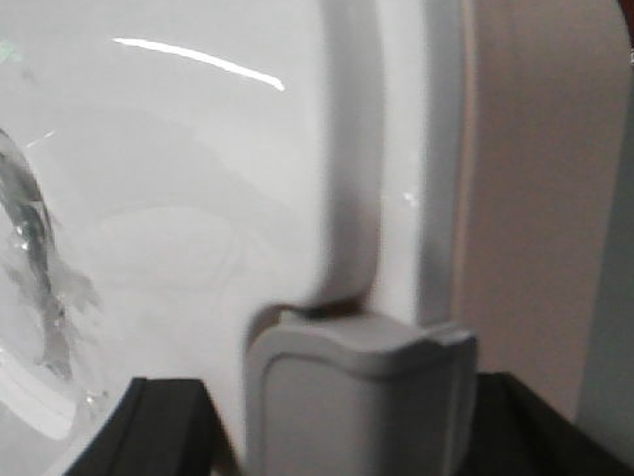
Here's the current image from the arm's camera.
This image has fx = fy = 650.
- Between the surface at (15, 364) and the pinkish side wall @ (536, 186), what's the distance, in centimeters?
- 16.7cm
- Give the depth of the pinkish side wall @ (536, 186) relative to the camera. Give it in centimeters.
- 10.1cm
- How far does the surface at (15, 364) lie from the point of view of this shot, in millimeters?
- 199mm
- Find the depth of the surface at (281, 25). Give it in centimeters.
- 8.6cm
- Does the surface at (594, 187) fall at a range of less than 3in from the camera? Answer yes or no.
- no
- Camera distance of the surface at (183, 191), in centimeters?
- 10.7cm
